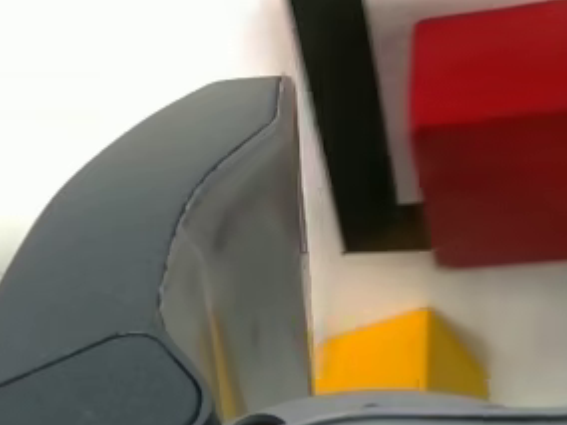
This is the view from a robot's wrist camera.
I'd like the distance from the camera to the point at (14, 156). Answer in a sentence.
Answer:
It's 221mm away.
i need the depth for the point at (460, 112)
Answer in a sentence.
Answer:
I'd say 145mm.
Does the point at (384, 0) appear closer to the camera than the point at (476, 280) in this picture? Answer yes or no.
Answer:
Yes.
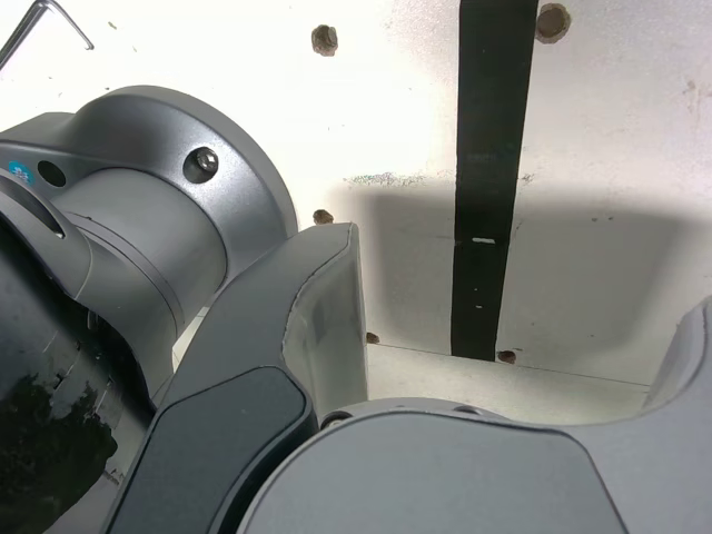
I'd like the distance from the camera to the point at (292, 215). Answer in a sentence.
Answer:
It's 177mm away.
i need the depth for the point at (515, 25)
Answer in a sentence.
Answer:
I'd say 116mm.
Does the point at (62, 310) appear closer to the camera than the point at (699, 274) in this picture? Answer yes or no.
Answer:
Yes.
